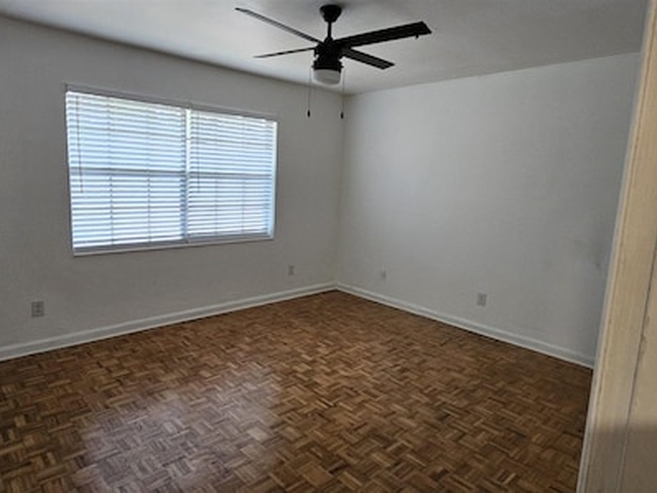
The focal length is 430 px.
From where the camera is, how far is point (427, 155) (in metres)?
4.40

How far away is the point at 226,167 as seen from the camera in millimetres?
4228

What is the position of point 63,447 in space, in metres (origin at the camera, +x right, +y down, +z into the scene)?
(-1.33, 1.01, 2.16)

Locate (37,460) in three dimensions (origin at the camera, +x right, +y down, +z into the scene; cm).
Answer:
(-140, 103, 206)

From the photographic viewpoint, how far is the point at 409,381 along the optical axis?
3055 millimetres

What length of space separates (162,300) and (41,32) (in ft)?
7.32

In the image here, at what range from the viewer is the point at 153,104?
3.60 meters

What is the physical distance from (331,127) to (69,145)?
2756 millimetres

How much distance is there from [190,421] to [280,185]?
9.11 ft

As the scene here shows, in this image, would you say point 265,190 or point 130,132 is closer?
point 130,132

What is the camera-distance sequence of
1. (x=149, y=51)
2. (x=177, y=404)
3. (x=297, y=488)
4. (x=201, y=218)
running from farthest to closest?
(x=201, y=218), (x=149, y=51), (x=177, y=404), (x=297, y=488)

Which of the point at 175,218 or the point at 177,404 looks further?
the point at 175,218

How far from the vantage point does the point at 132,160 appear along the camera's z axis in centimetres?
356

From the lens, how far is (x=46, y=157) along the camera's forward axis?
3.11 m

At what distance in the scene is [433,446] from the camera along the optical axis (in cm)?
233

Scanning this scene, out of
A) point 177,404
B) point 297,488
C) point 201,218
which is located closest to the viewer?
point 297,488

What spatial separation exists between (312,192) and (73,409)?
126 inches

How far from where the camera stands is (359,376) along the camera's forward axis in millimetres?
3092

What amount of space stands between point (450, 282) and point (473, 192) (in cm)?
92

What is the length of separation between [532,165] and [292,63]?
87.5 inches

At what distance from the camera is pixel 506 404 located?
2.81m

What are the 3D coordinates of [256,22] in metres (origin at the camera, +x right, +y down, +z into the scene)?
(-0.46, -1.43, 2.76)

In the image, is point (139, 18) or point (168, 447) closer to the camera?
point (168, 447)
